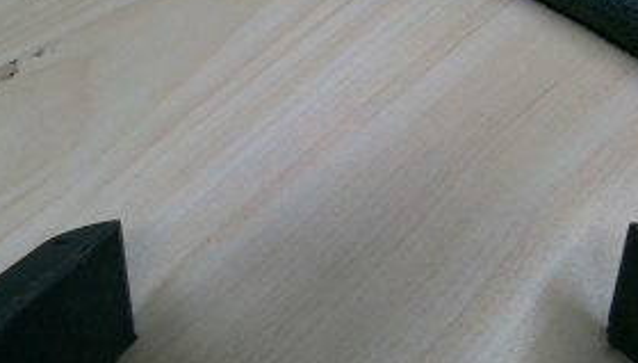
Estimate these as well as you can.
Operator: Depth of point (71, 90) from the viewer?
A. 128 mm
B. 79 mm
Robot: A
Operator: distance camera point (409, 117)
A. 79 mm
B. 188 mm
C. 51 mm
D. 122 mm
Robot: D
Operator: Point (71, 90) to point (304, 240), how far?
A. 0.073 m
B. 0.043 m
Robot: A
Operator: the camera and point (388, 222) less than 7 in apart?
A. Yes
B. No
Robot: A
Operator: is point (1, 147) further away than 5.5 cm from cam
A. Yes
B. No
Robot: A
